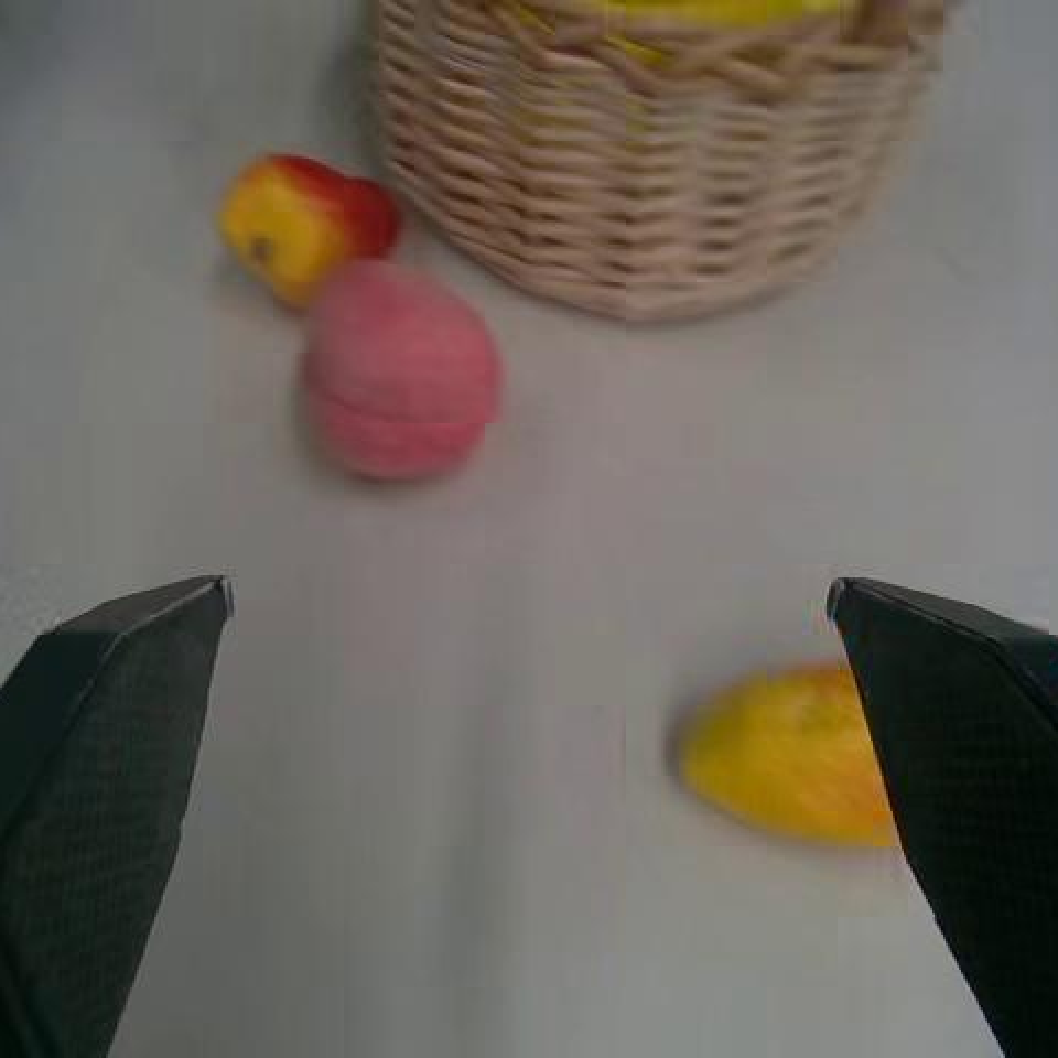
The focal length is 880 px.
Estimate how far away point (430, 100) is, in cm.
28.5
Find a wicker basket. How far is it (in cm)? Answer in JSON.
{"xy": [640, 170], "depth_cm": 25.9}
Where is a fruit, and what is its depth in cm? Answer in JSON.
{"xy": [296, 219], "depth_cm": 27.1}
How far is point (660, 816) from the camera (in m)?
0.226
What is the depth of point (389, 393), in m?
0.234
